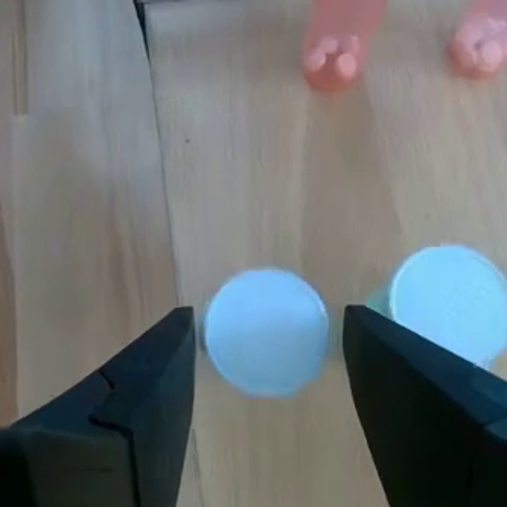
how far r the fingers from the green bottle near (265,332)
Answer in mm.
About 8 mm
